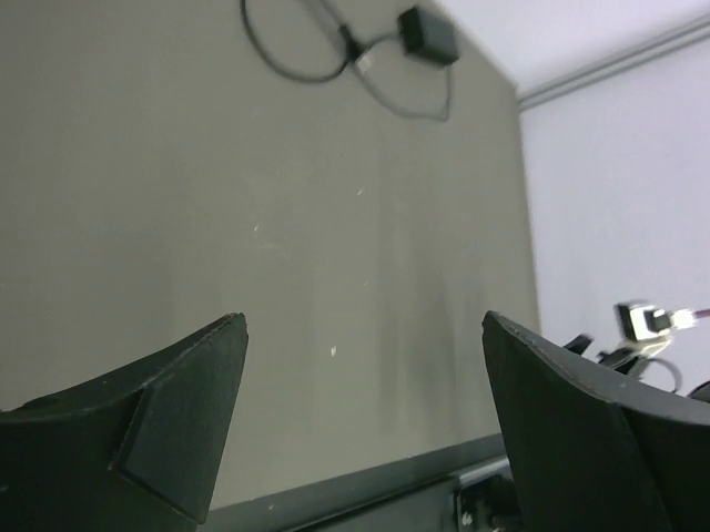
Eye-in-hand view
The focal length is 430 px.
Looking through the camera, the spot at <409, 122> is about 586 mm away.
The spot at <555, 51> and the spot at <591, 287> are 470 mm apart.
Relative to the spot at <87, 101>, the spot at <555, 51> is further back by 553 mm.
